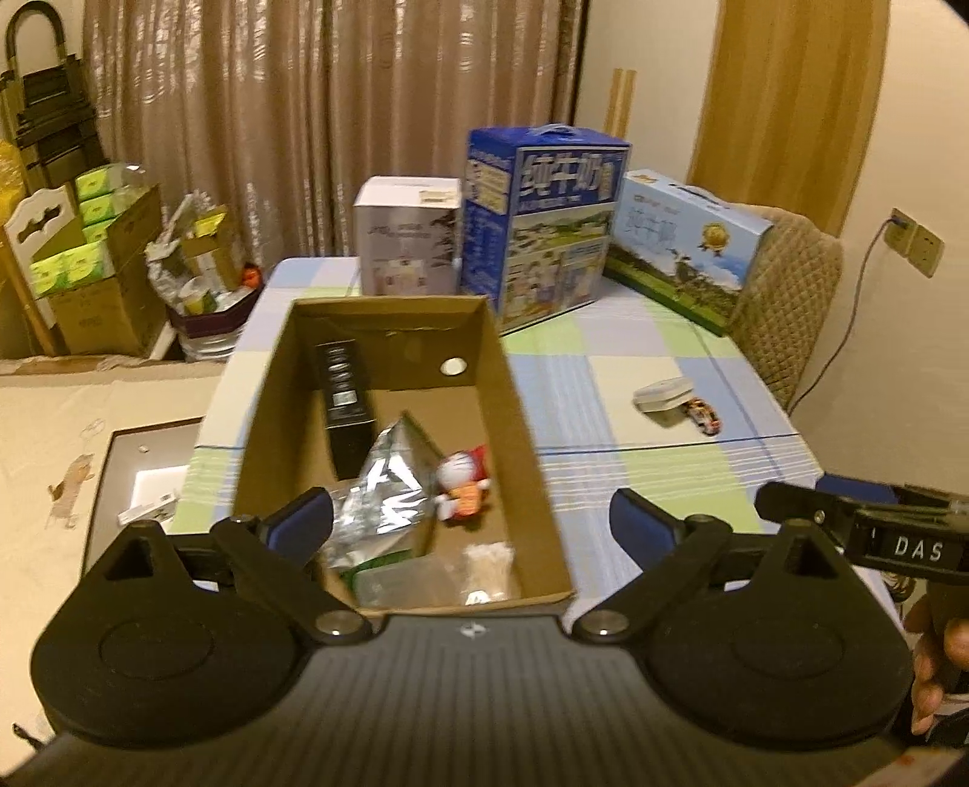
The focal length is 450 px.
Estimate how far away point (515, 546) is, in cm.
37.0
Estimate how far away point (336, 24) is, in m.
1.055
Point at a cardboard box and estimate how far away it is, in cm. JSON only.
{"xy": [539, 189], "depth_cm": 51.9}
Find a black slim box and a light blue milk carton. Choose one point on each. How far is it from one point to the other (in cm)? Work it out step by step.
Black slim box: at (351, 427), depth ≈ 39.6 cm
Light blue milk carton: at (684, 247), depth ≈ 67.9 cm
Gap across the image ≈ 53.8 cm
Depth gap = 67.9 − 39.6 = 28.3 cm
Distance = √(gap across the image² + depth gap²) = √(53.8² + 28.3²) = 60.8 cm
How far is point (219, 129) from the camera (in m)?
1.270
